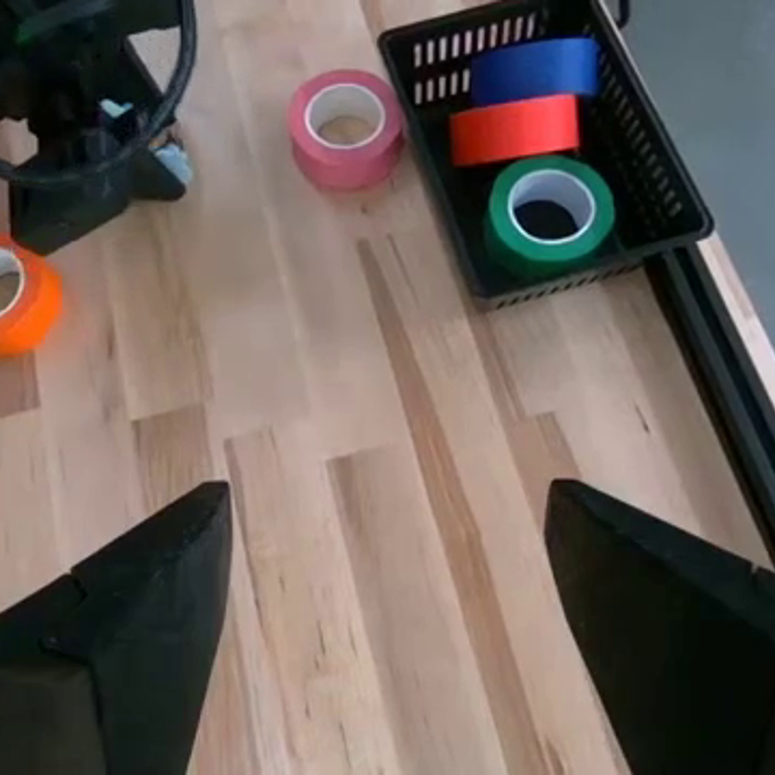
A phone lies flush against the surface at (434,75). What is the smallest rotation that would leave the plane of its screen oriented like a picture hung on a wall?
roughly 12°

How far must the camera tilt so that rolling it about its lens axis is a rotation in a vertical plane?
roughly 72°

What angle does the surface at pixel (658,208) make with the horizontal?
roughly 82°

